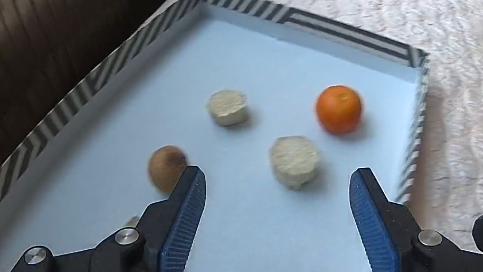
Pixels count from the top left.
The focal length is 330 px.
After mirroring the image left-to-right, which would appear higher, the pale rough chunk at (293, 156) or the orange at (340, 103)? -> the orange
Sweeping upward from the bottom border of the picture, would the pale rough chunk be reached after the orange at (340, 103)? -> no
